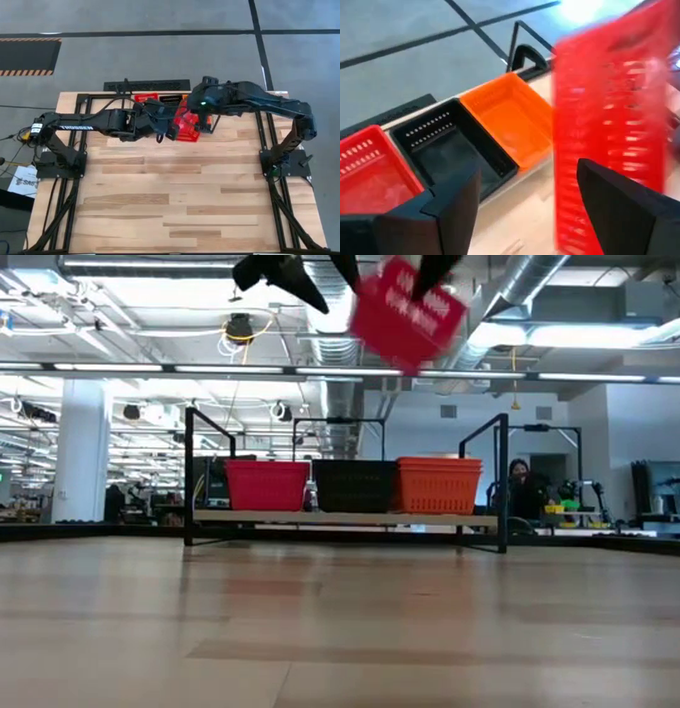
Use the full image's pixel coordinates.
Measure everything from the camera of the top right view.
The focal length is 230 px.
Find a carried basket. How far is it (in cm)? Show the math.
Pixel: (612, 121)
Edges: (554, 115), (669, 133)
Apparent size = √((669 − 554)² + (133 − 115)²) = 116 px
Real size ≈ 5.7 cm
Distance from the camera = focal length × real size / apparent size = 230 × 5.7 / 116 = 11.3 cm
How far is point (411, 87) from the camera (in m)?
1.605
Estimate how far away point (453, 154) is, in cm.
37.1
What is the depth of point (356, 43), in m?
1.800
